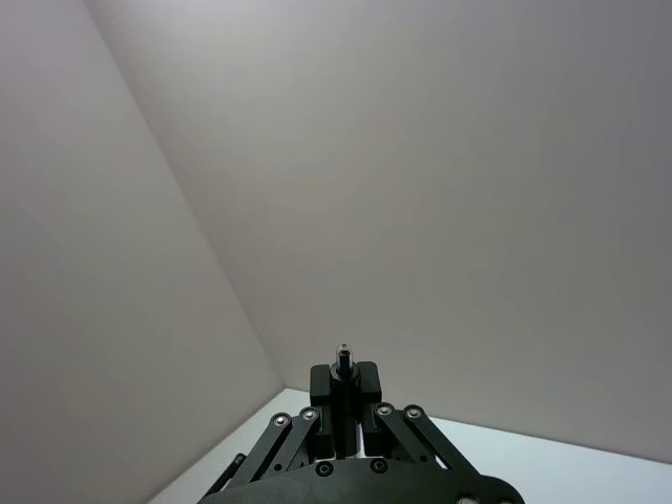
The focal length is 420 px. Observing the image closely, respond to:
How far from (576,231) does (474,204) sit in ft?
0.34

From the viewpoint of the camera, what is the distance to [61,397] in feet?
2.42

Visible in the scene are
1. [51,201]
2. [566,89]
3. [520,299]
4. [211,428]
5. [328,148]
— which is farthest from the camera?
[211,428]

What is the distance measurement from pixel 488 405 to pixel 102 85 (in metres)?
0.92

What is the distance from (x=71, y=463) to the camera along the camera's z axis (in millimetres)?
737

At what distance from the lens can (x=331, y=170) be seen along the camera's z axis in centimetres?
56.8

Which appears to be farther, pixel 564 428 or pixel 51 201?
pixel 51 201

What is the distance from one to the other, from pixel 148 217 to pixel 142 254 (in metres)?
0.08

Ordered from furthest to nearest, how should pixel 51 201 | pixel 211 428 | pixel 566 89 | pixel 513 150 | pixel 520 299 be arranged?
pixel 211 428
pixel 51 201
pixel 520 299
pixel 513 150
pixel 566 89

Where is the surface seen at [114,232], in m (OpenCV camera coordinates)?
(-0.438, -0.040, 0.826)

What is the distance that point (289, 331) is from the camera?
2.862ft

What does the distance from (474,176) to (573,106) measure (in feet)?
0.37

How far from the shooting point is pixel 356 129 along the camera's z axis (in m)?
0.51

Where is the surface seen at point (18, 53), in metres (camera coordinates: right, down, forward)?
(-0.573, -0.364, 0.747)

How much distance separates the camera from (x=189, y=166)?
851 mm

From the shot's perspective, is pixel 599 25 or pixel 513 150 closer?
pixel 599 25

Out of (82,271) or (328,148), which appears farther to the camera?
(82,271)

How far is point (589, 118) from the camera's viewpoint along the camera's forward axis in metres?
0.34

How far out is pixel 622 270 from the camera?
368mm

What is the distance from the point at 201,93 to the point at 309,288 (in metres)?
0.39

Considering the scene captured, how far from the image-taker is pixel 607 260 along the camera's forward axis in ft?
1.22

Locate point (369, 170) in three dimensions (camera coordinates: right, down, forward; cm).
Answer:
(4.5, -10.3, 52.1)

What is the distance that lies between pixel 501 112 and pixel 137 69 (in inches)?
29.29
